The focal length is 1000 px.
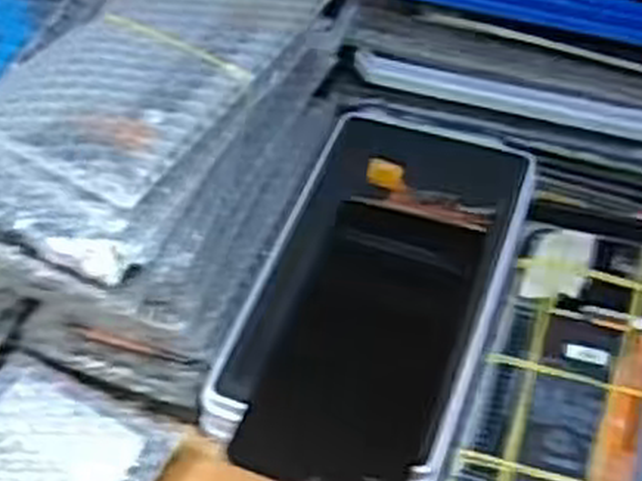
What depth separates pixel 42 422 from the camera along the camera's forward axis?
42.7 cm

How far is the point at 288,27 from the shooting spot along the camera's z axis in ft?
1.396

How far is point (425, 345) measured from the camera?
16.38 inches

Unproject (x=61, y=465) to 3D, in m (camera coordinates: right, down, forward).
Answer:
(-0.109, 0.095, 0.415)

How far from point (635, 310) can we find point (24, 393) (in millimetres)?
266

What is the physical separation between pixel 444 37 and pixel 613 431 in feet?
0.684

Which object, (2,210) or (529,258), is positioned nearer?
(2,210)

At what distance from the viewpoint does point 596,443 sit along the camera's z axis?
1.320 feet

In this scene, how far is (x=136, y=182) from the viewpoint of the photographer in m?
0.365

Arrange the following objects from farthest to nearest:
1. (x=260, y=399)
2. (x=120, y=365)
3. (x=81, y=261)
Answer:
(x=120, y=365), (x=260, y=399), (x=81, y=261)

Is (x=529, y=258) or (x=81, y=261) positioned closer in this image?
(x=81, y=261)

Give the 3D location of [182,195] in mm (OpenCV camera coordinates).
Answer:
(-53, -17, 381)

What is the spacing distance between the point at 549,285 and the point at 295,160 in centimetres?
13.1

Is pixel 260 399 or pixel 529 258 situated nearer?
pixel 260 399

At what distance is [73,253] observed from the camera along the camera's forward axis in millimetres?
358

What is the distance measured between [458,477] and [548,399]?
51mm

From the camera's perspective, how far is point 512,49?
0.501 m

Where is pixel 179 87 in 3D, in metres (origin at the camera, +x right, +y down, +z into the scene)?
(-0.057, -0.061, 0.396)

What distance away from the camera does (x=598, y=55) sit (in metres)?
0.487

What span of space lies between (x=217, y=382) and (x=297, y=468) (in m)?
0.052

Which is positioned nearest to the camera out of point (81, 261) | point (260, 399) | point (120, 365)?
point (81, 261)

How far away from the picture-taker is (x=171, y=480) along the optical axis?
17.39 inches

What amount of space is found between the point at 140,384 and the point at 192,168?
0.128 m
